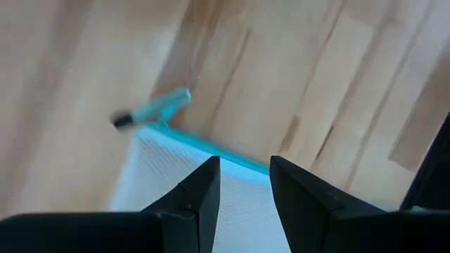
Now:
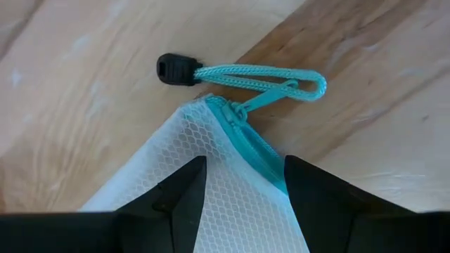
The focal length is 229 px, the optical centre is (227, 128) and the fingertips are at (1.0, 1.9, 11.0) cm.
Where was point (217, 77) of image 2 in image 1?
[145, 113]
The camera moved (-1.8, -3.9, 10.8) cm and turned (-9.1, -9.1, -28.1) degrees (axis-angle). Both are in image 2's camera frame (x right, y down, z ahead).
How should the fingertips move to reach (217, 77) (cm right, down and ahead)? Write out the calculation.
Match in image 1: (145, 113)
Lens distortion: too large to triangulate
Depth: about 9.6 cm
Right of the camera = (x - centre x) * depth / focal length = (217 - 227) * 9.6 / 229 = -0.4 cm
Down from the camera = (y - centre y) * depth / focal length = (77 - 128) * 9.6 / 229 = -2.1 cm
From the fingertips = (right, down, depth) - fingertips = (-0.4, -2.1, 9.6) - (1.0, 1.9, 11.0) = (-1.4, -4.0, -1.4) cm
If I closed now, would that point be between the fingertips? no
